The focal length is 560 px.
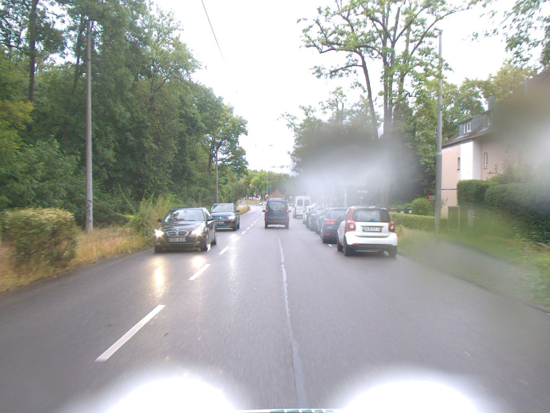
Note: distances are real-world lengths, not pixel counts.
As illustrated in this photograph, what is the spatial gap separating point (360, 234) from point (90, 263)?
801 centimetres

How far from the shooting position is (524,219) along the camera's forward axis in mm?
19303

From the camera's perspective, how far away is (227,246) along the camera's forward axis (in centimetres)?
1999

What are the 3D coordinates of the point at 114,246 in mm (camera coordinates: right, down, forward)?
(-5185, 1241, 18020)

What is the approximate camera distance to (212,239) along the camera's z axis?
65.8 feet

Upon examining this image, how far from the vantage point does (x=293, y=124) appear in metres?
60.0

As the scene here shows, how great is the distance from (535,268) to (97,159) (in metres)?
31.1

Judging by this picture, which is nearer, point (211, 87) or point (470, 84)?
point (470, 84)

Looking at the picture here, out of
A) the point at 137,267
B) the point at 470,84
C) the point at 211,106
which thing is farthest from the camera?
the point at 211,106

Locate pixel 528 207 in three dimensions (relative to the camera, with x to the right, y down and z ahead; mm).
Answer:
(8751, 30, 18989)

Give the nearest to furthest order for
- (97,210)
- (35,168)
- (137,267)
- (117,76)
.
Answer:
(137,267) → (35,168) → (97,210) → (117,76)

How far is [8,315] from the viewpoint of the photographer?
316 inches

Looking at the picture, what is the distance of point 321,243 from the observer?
22.4 meters

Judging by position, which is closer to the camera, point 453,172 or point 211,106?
point 453,172

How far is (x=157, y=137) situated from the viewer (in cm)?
4834

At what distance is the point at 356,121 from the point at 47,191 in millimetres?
33289

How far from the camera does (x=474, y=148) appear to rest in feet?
131

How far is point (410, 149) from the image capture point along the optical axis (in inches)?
2312

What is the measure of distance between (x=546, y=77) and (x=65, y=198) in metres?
23.9

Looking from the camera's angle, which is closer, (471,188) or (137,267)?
(137,267)

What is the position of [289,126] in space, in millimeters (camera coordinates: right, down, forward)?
(1579, -8147, 59022)

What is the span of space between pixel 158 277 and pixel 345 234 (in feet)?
25.1

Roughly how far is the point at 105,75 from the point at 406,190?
3523 centimetres
